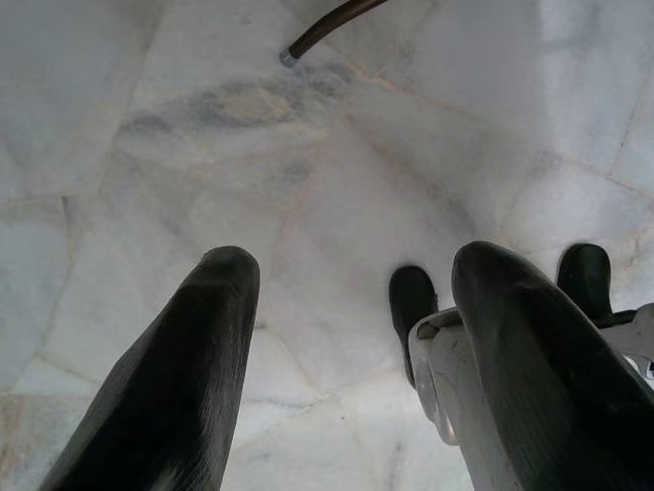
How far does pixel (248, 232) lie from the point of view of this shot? Somewhere near 66.6 centimetres.
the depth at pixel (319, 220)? Roughly 65.4 centimetres.
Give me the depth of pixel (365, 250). It's 64.9 centimetres away.
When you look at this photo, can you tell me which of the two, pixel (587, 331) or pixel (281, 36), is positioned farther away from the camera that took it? The more distant is pixel (281, 36).
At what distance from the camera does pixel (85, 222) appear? Approximately 69.4 centimetres.
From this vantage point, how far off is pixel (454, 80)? Pixel (454, 80) sits about 65.2 centimetres away.
